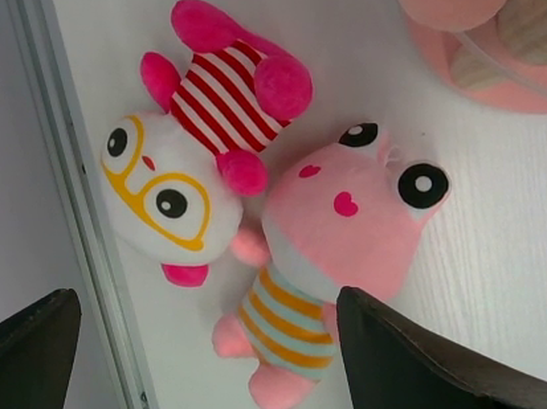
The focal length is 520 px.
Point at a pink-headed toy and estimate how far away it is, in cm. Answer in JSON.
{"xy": [347, 213], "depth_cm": 31.1}
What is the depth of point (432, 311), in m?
0.38
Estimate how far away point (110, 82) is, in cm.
43.9
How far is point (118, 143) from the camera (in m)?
0.37
